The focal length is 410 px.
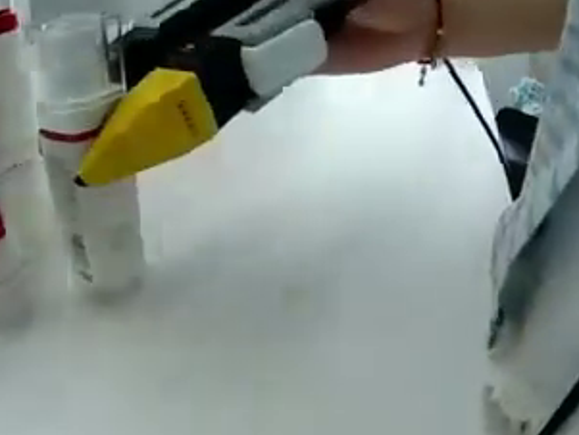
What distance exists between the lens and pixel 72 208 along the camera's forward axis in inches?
5.42

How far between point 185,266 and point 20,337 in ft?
0.28

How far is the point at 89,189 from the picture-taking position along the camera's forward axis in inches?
5.31

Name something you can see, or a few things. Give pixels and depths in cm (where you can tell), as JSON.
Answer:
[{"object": "white clear-capped pump bottle", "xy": [81, 137]}, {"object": "white table", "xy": [287, 312], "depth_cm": 17.6}]

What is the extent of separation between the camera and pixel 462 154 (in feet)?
1.27

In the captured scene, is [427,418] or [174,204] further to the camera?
[174,204]

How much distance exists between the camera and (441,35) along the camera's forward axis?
194 millimetres

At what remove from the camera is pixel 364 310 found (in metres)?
0.18

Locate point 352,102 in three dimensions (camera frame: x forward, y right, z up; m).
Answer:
(0.480, 0.081, 0.140)

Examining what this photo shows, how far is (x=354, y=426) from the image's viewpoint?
0.13m

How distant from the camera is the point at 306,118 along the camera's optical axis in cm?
40.2

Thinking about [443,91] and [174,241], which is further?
[443,91]

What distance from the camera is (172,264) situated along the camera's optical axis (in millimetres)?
193

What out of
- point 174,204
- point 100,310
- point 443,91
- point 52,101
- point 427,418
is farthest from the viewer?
point 443,91

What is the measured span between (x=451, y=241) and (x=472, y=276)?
33 mm

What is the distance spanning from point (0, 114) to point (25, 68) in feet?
0.09

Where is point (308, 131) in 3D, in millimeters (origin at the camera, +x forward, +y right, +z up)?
(370, 19, 79)

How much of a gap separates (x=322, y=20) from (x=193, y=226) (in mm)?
133
